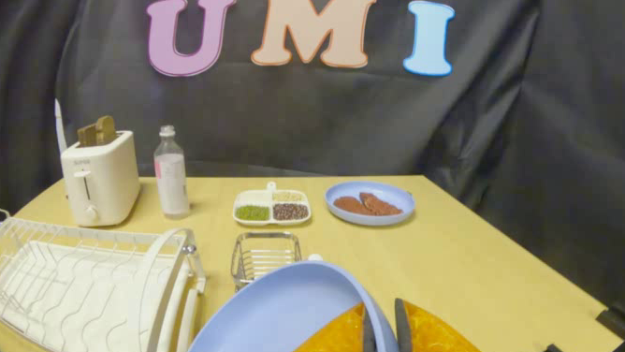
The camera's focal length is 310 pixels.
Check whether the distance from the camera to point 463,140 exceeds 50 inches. no
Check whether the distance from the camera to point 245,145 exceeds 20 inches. yes
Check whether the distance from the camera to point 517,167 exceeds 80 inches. no
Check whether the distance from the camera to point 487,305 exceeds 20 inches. no
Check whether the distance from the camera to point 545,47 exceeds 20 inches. yes
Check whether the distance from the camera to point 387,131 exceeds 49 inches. no
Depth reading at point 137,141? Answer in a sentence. Seen from the camera, point 137,141 lies at a depth of 35.5 inches.
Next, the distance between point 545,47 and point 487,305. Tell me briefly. Straight-line distance, point 545,47 to point 487,305: 44.1 inches.
